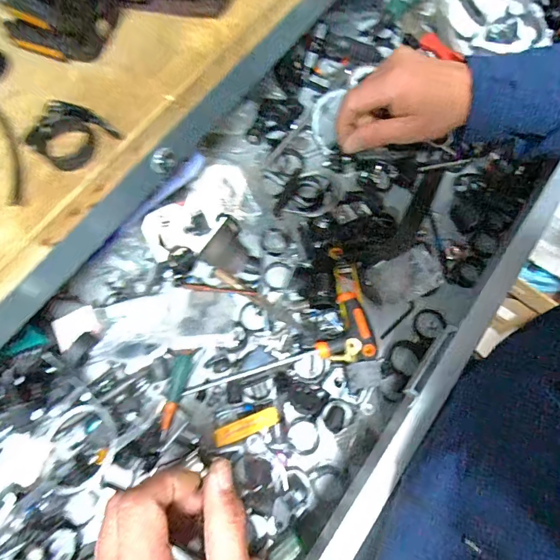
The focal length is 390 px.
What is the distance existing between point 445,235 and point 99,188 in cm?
36.8

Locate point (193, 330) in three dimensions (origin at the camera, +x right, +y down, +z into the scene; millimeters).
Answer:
(-89, 53, 402)

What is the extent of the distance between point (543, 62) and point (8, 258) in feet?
1.544

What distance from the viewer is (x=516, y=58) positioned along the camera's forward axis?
14.08 inches

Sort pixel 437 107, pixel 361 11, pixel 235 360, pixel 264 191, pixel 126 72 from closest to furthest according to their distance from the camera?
1. pixel 126 72
2. pixel 437 107
3. pixel 235 360
4. pixel 264 191
5. pixel 361 11

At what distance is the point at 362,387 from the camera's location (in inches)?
15.55

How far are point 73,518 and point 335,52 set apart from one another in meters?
0.606

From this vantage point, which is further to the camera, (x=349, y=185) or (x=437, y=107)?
(x=349, y=185)

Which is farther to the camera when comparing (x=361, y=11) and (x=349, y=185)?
(x=361, y=11)

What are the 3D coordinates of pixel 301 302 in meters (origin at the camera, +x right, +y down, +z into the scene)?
(0.024, 0.025, 0.426)

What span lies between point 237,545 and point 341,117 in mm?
374

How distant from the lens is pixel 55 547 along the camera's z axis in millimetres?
354

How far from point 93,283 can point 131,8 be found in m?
0.268

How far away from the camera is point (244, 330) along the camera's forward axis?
0.421 m

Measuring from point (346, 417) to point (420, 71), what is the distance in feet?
1.094

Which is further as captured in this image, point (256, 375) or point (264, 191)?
point (264, 191)

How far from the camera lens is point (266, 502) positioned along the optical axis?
1.207 ft

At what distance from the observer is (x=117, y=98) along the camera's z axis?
318 millimetres

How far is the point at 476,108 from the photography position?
1.237ft

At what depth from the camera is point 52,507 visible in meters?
0.359

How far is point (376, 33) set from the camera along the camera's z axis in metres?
0.542

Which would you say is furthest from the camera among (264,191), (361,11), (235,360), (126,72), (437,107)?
(361,11)

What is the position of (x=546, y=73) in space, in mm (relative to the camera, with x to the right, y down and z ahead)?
(237, -184, 345)
